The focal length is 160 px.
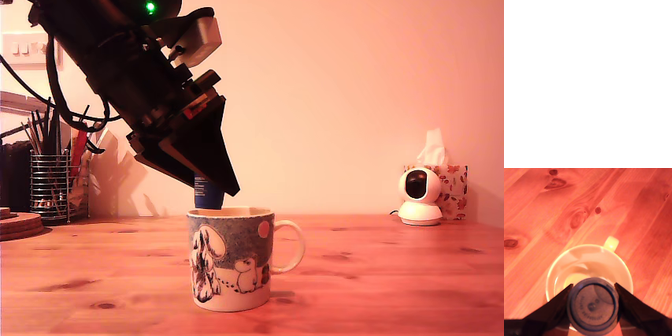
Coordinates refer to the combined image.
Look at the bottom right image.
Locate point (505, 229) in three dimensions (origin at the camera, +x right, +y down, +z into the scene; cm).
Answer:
(-12.9, -3.5, 24.6)

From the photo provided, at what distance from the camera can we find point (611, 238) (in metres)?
0.184

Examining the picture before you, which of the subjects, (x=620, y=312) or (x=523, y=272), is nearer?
(x=620, y=312)

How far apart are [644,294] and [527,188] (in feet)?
0.843

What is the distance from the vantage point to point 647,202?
0.284m

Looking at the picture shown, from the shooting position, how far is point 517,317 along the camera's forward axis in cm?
20.7

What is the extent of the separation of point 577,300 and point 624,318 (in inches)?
1.20

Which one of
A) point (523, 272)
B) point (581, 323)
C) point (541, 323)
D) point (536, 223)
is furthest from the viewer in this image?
point (536, 223)

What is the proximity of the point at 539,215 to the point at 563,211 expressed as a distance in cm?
4.0

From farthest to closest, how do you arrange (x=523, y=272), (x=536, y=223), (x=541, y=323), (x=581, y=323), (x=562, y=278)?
(x=536, y=223), (x=523, y=272), (x=562, y=278), (x=581, y=323), (x=541, y=323)

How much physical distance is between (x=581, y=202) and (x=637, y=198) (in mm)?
101

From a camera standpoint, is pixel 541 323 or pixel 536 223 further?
pixel 536 223

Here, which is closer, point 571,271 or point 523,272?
point 571,271

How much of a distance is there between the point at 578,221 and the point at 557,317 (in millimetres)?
197

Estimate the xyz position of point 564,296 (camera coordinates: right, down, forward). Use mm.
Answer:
(-15, 29, 103)

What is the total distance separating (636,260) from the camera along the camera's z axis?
0.810ft

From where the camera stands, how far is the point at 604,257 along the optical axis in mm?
170

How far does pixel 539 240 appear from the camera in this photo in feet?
0.803

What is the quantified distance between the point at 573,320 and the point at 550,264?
0.148 m

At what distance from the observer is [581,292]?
0.325 feet

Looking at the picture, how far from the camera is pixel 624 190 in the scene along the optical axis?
289 mm

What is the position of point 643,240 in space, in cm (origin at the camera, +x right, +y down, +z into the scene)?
(9.1, -1.9, 25.9)

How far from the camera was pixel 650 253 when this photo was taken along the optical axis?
0.252 m
